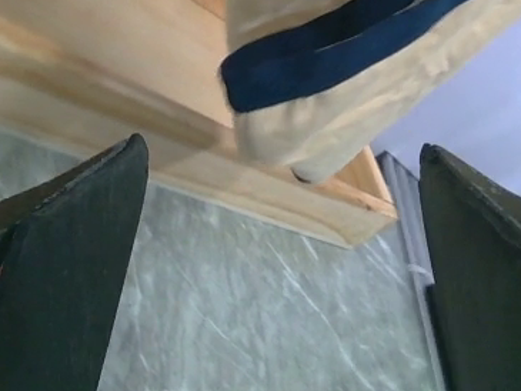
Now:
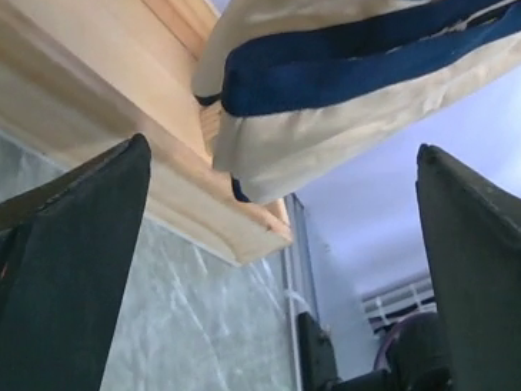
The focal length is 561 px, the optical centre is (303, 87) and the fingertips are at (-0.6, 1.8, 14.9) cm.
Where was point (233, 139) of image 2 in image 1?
[244, 133]
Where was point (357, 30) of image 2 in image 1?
[334, 18]
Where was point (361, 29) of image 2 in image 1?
[337, 16]
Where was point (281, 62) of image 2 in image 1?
[258, 62]
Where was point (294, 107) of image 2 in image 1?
[287, 98]
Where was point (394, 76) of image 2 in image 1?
[368, 58]
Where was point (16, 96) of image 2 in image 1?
[103, 130]
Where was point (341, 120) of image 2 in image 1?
[337, 102]
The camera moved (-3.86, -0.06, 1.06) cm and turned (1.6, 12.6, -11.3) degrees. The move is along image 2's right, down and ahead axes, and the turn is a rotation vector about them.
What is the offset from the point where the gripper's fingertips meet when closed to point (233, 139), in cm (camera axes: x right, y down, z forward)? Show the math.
Match in image 1: (244, 133)
Lens distortion: small
Corrected for the turn = (244, 133) rotated by (-1.6, -12.6, 11.3) degrees = (105, 126)
Shift in x = 105 - 233 = -128 px
Pixels from centre = 105 - 303 = -198 px
Depth = (focal length · move right - pixels from centre · move ahead) / shift = (561 · (-3.86) - (-198) · 1.06) / (-128) = (-2165.46 - (-209.88)) / (-128) = -1955.58 / (-128) = 15.3 cm
Right of the camera = (x - centre x) · depth / focal length = (233 - 303) · 15.3 / 561 = -1.9 cm
Down from the camera = (y - centre y) · depth / focal length = (139 - 87) · 15.3 / 561 = 1.4 cm
From the fingertips = (right, down, depth) - fingertips = (-1.9, 1.4, 15.3) - (-0.6, 1.8, 14.9) = (-1.3, -0.4, 0.4) cm
Between the fingers? yes
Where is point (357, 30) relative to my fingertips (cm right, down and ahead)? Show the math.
Match in image 1: (334, 18)
Lens distortion: small
Corrected for the turn = (334, 18) rotated by (-1.6, -12.6, 11.3) degrees = (222, 28)
Shift in x = 222 - 357 = -135 px
Pixels from centre = 222 - 303 = -81 px
Depth = (focal length · move right - pixels from centre · move ahead) / shift = (561 · (-3.86) - (-81) · 1.06) / (-135) = (-2165.46 - (-85.86)) / (-135) = -2079.6 / (-135) = 15.4 cm
Right of the camera = (x - centre x) · depth / focal length = (357 - 303) · 15.4 / 561 = 1.5 cm
Down from the camera = (y - centre y) · depth / focal length = (30 - 87) · 15.4 / 561 = -1.6 cm
From the fingertips = (right, down, depth) - fingertips = (1.5, -1.6, 15.4) - (-0.6, 1.8, 14.9) = (2.1, -3.4, 0.5) cm
Between the fingers? no
